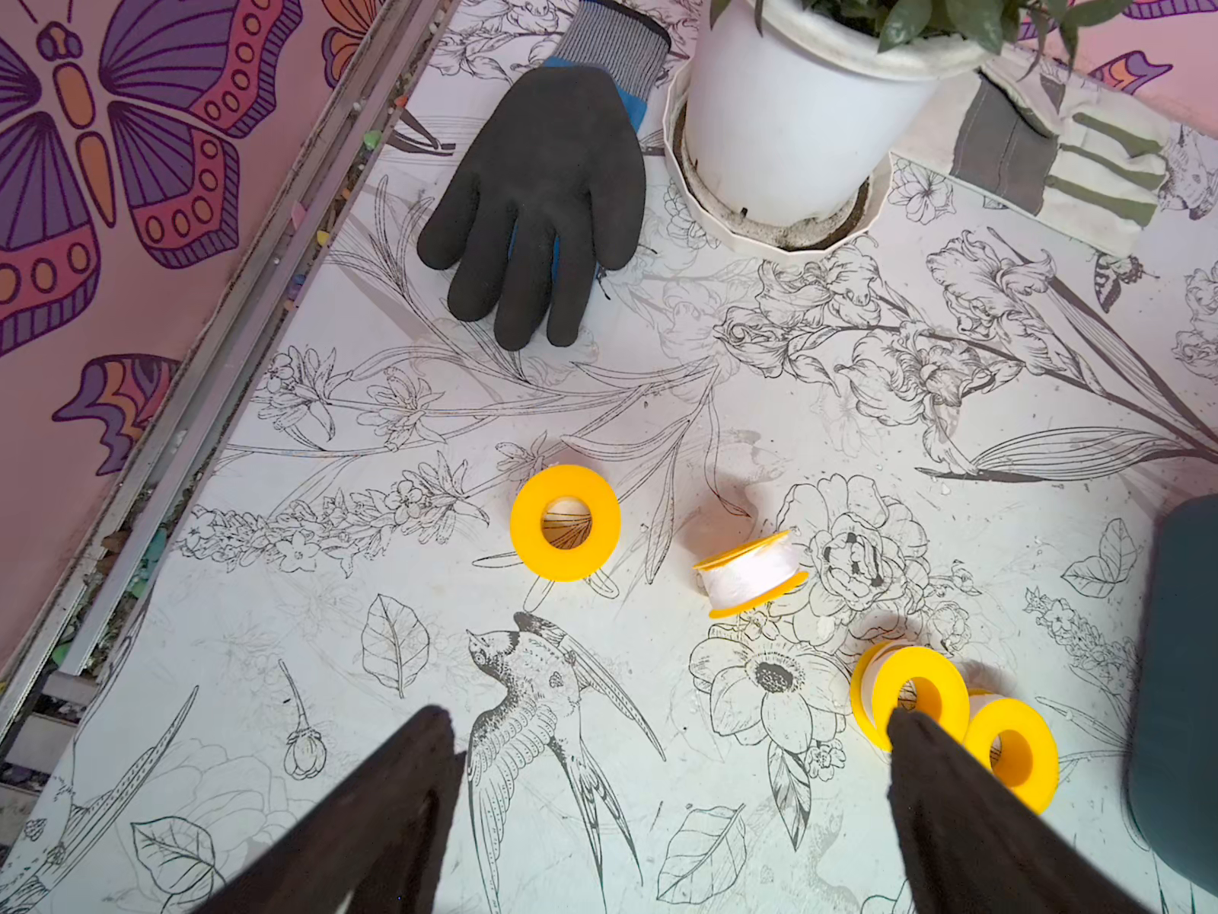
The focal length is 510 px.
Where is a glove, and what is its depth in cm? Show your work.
Position in the image: (540, 207)
Opposite edges: (485, 124), (640, 224)
Apparent size = √((640 − 485)² + (224 − 124)²) = 184 px
Actual size ≈ 11.1 cm
Depth = focal length × actual size ÷ apparent size = 510 × 11.1 ÷ 184 = 30.8 cm
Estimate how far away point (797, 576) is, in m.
0.267
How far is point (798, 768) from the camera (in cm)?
29.0
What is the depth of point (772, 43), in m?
0.238
